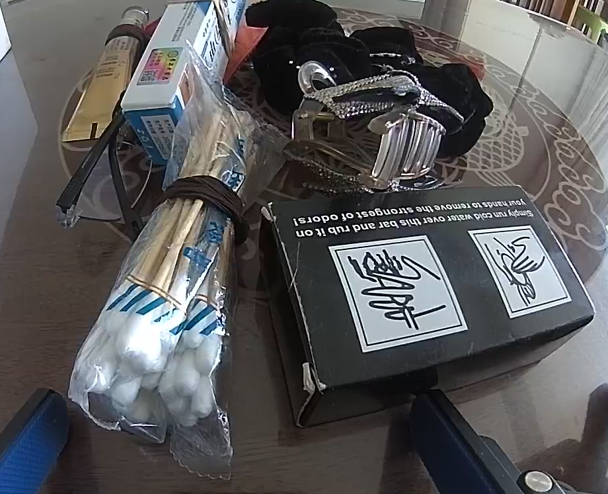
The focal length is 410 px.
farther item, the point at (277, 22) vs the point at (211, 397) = The point at (277, 22)
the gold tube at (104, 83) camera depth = 196 mm
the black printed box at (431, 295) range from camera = 103 mm
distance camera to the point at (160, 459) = 98 mm
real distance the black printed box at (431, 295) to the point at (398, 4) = 409 mm
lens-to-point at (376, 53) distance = 198 mm
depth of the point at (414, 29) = 337 mm
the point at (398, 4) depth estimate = 389 mm
